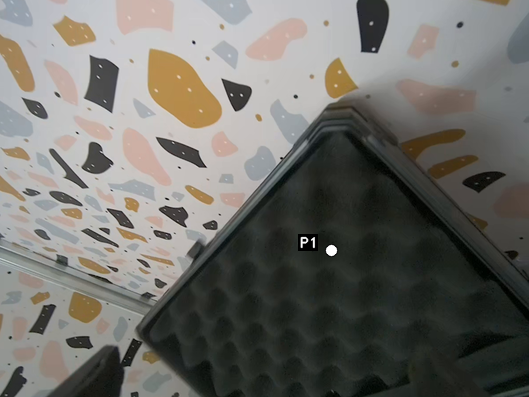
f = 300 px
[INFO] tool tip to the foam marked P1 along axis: 11.7 centimetres.
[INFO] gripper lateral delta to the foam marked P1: Right by 4.5 centimetres.
